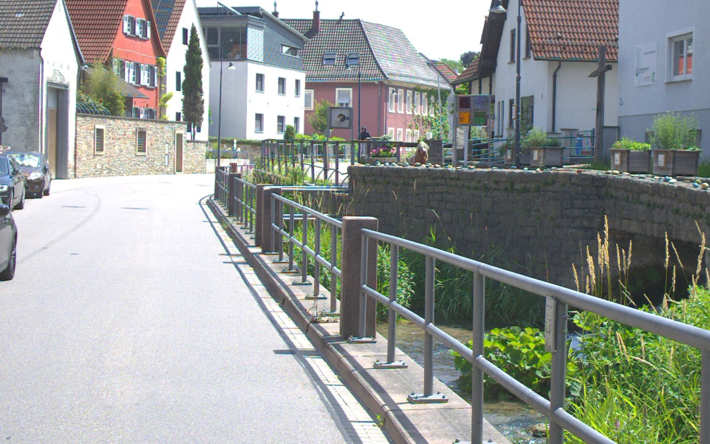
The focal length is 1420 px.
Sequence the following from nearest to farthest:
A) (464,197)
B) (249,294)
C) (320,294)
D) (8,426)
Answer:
(8,426), (320,294), (249,294), (464,197)

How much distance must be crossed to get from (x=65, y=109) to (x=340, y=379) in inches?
2087

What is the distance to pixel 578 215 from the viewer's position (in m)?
19.6

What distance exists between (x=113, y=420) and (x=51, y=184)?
123ft

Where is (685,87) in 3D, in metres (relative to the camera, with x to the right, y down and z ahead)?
(8.96, -3.62, 38.53)

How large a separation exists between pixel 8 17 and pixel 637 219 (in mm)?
46421

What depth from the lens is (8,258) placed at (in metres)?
17.5

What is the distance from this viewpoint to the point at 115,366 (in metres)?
11.6

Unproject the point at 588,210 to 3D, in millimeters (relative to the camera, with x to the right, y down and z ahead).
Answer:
(3200, -159, 19477)

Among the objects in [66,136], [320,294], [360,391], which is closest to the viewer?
[360,391]

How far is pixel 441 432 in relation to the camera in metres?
8.47

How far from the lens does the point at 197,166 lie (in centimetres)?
7949

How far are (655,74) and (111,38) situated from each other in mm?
41341

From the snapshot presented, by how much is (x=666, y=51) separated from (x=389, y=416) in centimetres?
3255

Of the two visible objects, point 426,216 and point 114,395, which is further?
point 426,216

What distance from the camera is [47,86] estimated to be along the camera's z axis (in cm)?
5911

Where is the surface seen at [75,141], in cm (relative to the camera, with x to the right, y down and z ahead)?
(-1247, -357, 6361)

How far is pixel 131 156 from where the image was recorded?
70771 millimetres

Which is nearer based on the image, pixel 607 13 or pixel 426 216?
pixel 426 216

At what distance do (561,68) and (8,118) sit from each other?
23.5m

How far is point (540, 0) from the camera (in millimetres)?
51115

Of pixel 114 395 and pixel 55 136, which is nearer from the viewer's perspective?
pixel 114 395

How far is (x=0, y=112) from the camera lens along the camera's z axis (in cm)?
5702
